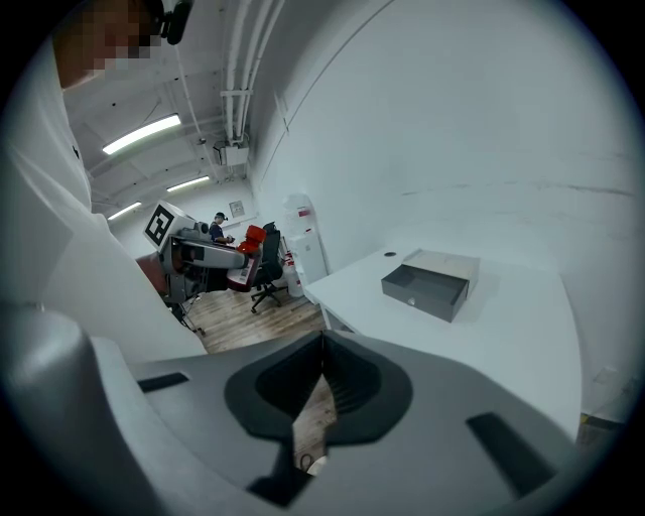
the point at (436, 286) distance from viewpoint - 39.6 centimeters.
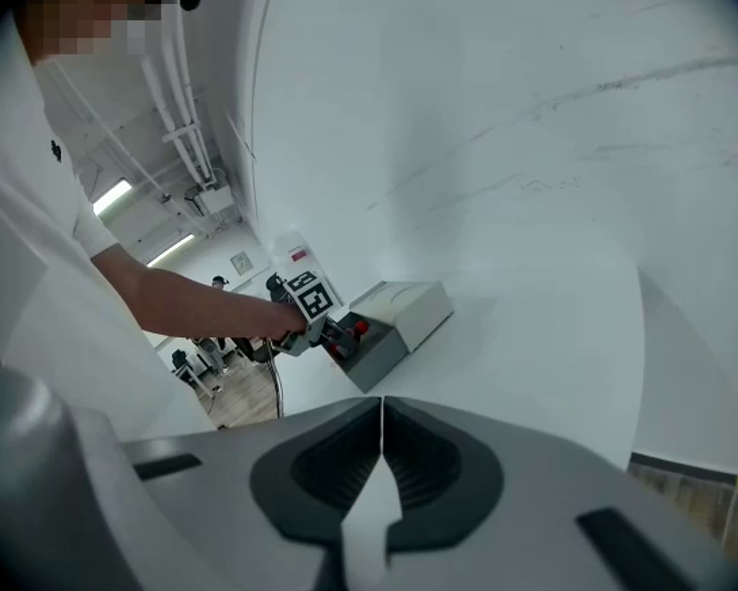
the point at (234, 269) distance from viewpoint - 428.4 centimeters.
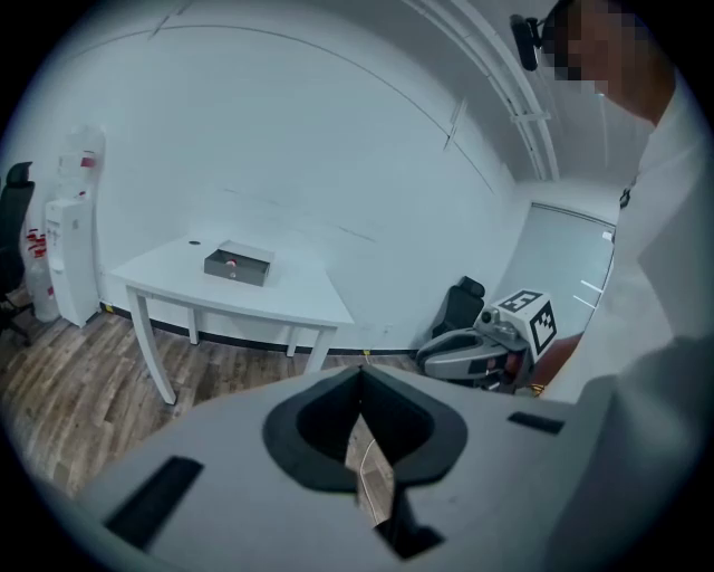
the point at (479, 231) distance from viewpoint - 147.8 centimeters.
